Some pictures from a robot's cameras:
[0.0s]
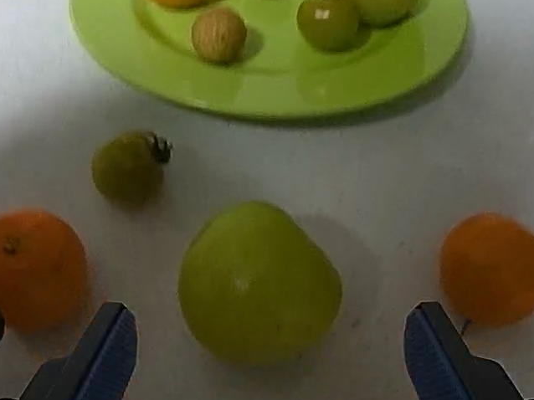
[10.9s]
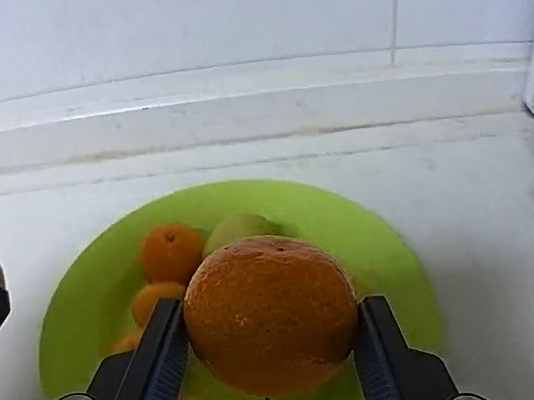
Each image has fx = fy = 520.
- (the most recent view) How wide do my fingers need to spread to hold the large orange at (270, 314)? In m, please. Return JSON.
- {"result_m": 0.040}
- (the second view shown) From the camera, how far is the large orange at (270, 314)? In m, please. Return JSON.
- {"result_m": 0.106}
